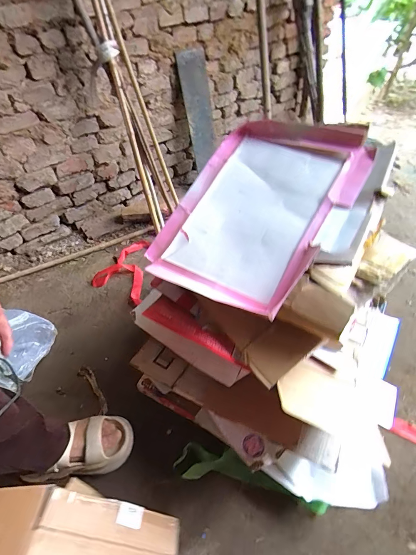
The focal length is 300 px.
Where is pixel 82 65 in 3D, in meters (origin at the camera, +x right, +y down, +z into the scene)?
(-0.439, -0.738, 1.052)

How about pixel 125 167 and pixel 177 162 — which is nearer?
pixel 125 167

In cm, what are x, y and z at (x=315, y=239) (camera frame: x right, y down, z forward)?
(17.5, -6.1, 49.2)

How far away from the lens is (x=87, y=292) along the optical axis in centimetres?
106.1

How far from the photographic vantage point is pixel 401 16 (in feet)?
5.93

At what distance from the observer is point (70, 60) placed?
102.5 centimetres

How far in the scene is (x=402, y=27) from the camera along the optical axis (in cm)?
184.4

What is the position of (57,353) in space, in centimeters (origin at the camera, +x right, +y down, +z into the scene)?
(-44.9, 22.5, 89.7)

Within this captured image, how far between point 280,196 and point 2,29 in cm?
99.1

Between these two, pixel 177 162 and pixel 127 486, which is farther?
pixel 177 162

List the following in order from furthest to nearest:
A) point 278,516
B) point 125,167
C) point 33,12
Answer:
point 125,167 > point 33,12 > point 278,516

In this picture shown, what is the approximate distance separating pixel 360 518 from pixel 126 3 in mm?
1621

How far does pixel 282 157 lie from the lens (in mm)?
606

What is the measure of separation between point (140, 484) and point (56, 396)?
340mm

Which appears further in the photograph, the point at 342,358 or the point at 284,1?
the point at 284,1

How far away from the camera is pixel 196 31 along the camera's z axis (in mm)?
1262

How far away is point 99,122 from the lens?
117.0 cm

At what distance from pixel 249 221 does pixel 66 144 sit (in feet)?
2.99

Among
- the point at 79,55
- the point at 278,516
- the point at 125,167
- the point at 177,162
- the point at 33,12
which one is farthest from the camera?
the point at 177,162

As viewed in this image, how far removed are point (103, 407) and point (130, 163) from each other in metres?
0.97

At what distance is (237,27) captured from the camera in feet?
4.27

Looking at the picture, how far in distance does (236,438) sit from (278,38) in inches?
66.17

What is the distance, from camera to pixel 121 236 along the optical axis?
1250 millimetres
